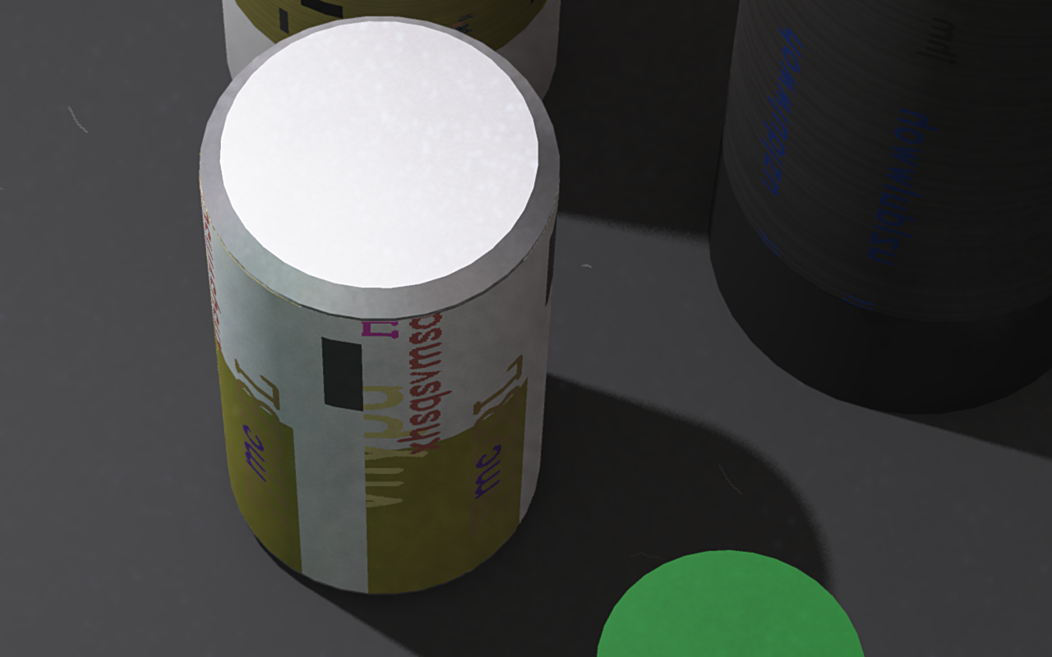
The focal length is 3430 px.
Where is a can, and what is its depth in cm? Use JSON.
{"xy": [381, 298], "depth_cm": 61.2}
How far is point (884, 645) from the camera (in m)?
0.71
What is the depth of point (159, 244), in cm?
75.7
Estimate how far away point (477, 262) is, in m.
0.61
